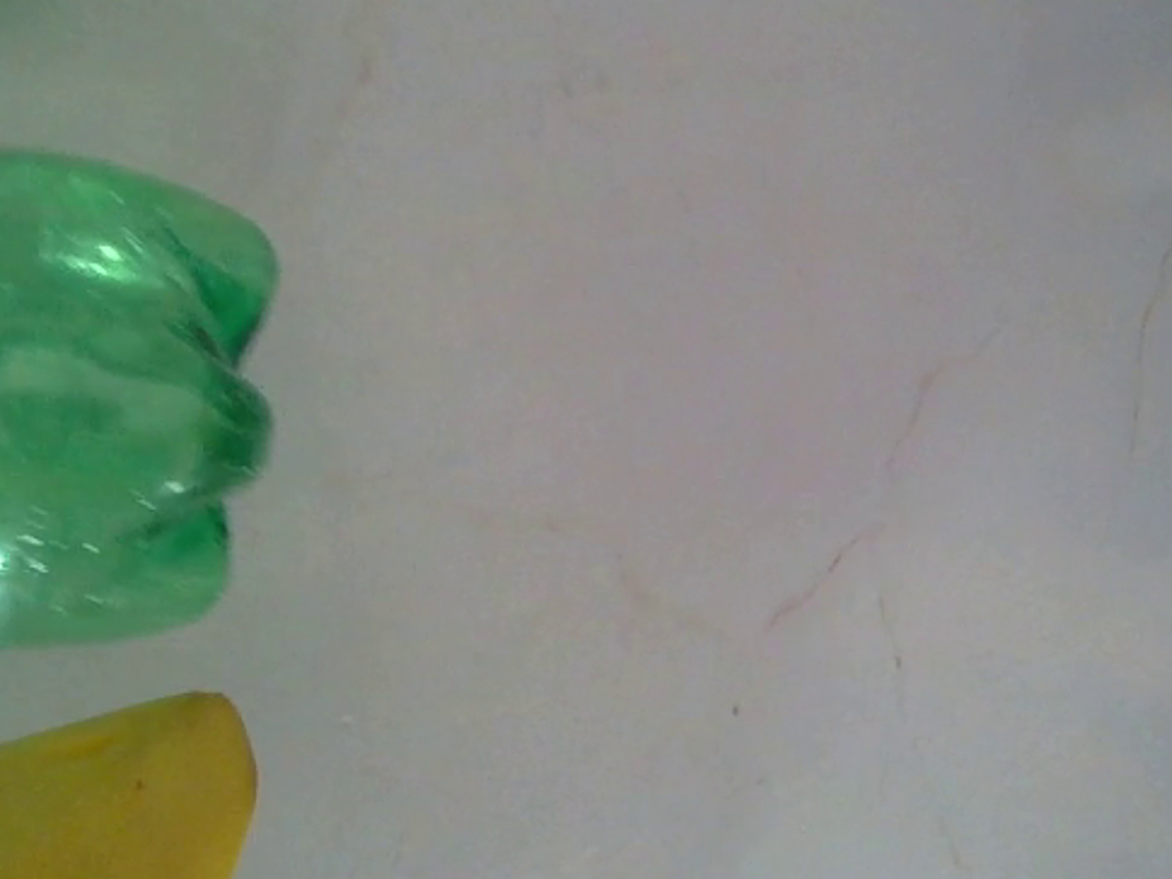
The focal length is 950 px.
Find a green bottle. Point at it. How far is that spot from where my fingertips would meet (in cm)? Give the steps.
Where the fingertips would meet: pixel (722, 740), depth ≈ 9.4 cm
Green bottle: pixel (102, 293), depth ≈ 10.5 cm
Ahead = object depth − fingertip depth = 10.5 − 9.4 = 1.1 cm
Right of the fingertips ≈ -6.9 cm
Down from the fingertips ≈ -4.5 cm
Straight-line distance = √(ahead² + right² + down²) = √(1.1² + (-6.9)² + (-4.5)²) = 8.3 cm
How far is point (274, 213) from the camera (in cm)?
17.0
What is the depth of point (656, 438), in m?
0.212
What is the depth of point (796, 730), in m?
0.227
